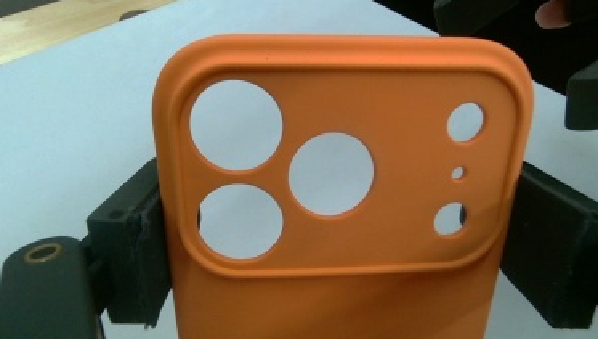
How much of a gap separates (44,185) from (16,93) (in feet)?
0.319

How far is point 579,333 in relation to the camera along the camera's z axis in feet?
0.762

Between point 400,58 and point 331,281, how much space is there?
0.044m

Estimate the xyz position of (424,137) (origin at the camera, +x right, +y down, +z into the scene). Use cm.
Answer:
(2.3, -0.6, 6.3)

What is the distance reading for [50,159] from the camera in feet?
0.786

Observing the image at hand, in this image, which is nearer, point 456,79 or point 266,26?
point 456,79

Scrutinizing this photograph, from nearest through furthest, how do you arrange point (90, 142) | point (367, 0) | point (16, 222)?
point (16, 222), point (90, 142), point (367, 0)

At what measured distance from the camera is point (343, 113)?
61mm

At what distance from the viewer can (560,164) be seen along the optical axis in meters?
0.327

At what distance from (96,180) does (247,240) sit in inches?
4.41

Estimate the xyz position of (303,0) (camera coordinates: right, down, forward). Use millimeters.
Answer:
(6, -214, 438)

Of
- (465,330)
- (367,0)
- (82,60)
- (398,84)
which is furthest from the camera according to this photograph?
(367,0)

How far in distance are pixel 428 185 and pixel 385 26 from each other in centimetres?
41.8

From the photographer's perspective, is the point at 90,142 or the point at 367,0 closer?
the point at 90,142

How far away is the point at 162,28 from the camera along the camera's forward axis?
35.3 cm

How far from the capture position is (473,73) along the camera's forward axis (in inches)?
2.39

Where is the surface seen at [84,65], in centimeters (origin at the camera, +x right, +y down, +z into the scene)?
(-18.9, -9.2, 30.1)

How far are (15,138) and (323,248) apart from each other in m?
0.276

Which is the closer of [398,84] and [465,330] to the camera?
[398,84]

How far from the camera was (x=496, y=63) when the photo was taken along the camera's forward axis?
6.0 centimetres

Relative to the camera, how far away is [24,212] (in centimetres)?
21.4

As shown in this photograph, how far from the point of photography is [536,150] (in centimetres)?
33.4
